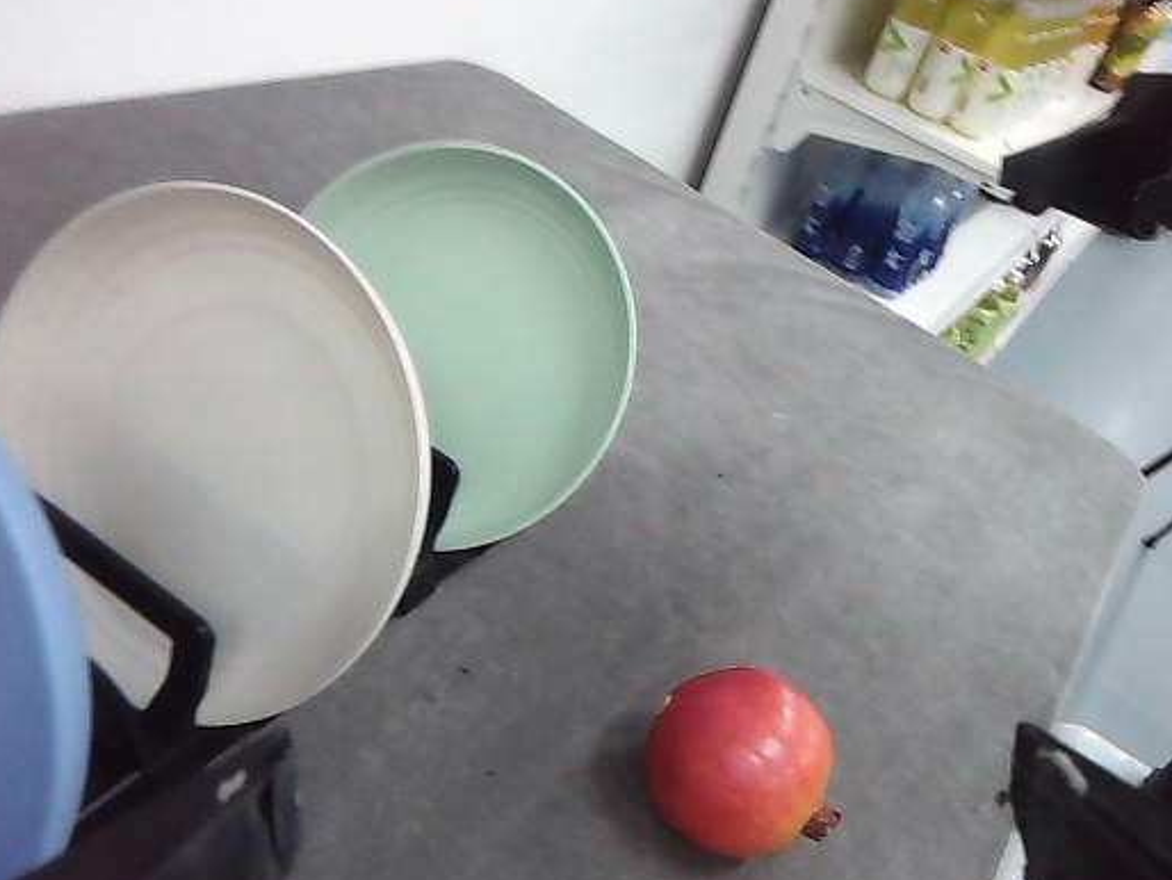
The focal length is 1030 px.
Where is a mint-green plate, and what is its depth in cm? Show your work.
Location: (498, 272)
Edges: (426, 144), (567, 498)
Size in the image = sqrt((567 - 426)^2 + (498 - 144)^2) = 381 px
Physical size: about 18.7 cm
Distance = focal length * physical size / size in the image = 1030 * 18.7 / 381 = 50.6 cm
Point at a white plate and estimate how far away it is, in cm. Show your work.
Location: (199, 379)
Edges: (83, 215), (375, 634)
Size in the image = sqrt((375 - 83)^2 + (634 - 215)^2) = 511 px
Physical size: about 20.1 cm
Distance = focal length * physical size / size in the image = 1030 * 20.1 / 511 = 40.5 cm
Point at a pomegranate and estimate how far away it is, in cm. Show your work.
Location: (742, 748)
Edges: (645, 769), (832, 753)
Size in the image = sqrt((832 - 645)^2 + (769 - 753)^2) = 188 px
Physical size: about 8.2 cm
Distance = focal length * physical size / size in the image = 1030 * 8.2 / 188 = 44.9 cm
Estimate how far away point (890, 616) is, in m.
0.633
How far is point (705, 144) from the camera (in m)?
1.662
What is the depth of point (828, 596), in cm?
62.9
